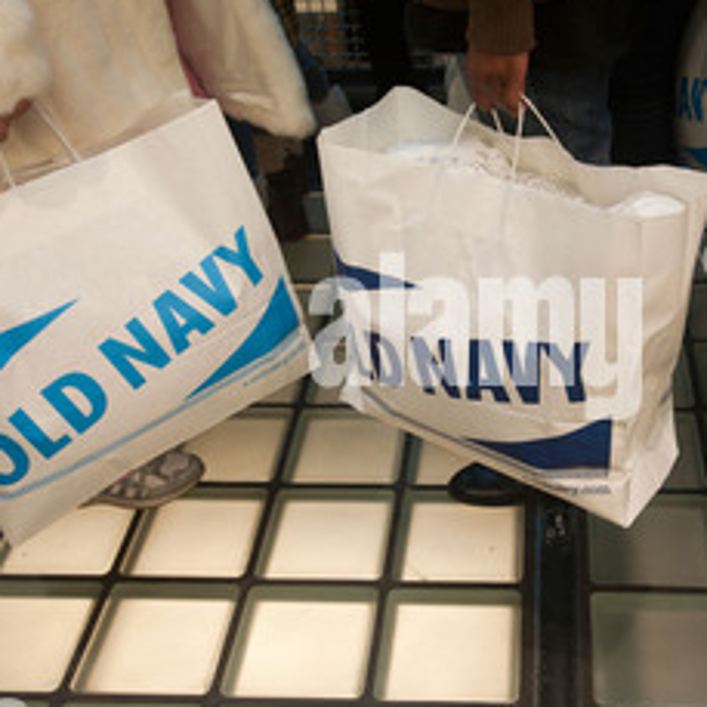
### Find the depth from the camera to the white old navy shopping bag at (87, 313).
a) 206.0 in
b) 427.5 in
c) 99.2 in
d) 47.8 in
d)

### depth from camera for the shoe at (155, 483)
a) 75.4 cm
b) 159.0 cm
b)

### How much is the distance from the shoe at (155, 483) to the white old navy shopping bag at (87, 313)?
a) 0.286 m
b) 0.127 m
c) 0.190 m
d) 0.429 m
d)

